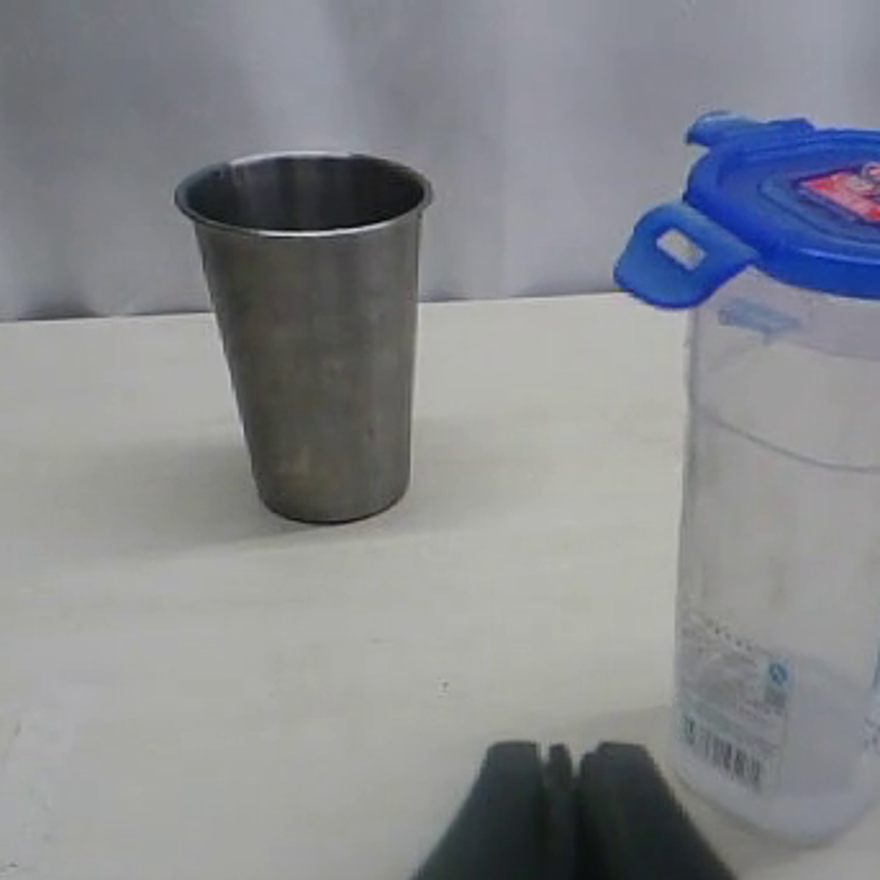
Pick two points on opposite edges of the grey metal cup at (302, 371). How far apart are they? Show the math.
Real size ~ 14.2 cm
Endpoints: (302, 155), (302, 522)
Size in pixels = 522 - 155 = 367 px
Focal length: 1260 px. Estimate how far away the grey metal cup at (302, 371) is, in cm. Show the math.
Depth = focal length * real size / size in pixels = 1260 * 14.2 / 367 = 48.8 cm
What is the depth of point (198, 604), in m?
0.461
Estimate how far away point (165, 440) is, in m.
0.560
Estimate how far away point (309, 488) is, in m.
0.493
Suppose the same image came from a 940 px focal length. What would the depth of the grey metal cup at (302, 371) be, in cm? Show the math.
Depth = focal length * real size / size in pixels = 940 * 14.2 / 367 = 36.4 cm
